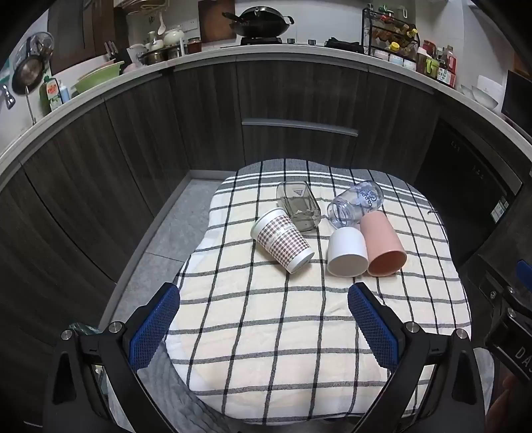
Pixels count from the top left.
Input: Quick check: width of the paper cup at (274, 230)?
A. 3.0 cm
B. 5.8 cm
Output: B. 5.8 cm
Input: please estimate depth for the cloth at (268, 344)
A. 18.0 cm
B. 36.0 cm
C. 50.9 cm
D. 25.5 cm
Output: D. 25.5 cm
Input: Please estimate how far the paper cup at (274, 230) lies from the pink cup at (375, 226).
A. 10.0 cm
B. 5.6 cm
C. 17.9 cm
Output: C. 17.9 cm
